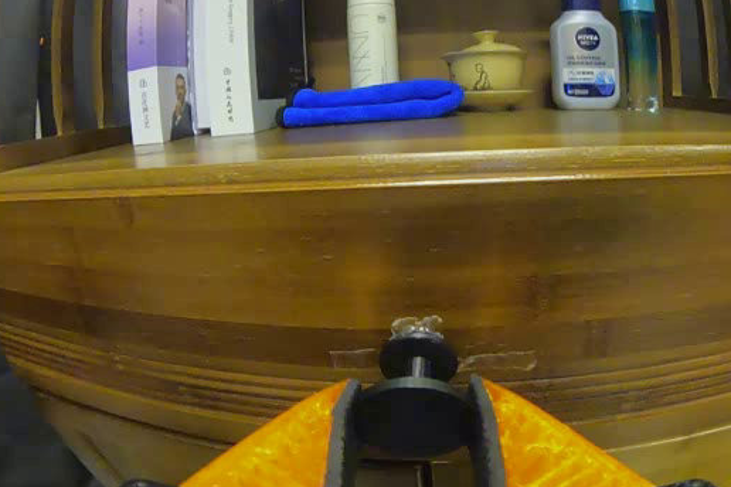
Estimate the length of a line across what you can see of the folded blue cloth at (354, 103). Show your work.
Physical size ≈ 13.4 cm
Endpoints: (284, 109), (463, 96)
Apparent size = √((463 - 284)² + (109 - 96)²) = 179 px
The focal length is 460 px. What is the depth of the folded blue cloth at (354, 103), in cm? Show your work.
Depth = focal length × physical size / apparent size = 460 × 13.4 / 179 = 34.4 cm
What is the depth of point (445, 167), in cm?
15.3
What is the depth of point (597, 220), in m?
0.151
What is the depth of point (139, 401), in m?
0.183
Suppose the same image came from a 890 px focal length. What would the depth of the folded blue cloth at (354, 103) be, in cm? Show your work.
Depth = focal length × physical size / apparent size = 890 × 13.4 / 179 = 66.6 cm
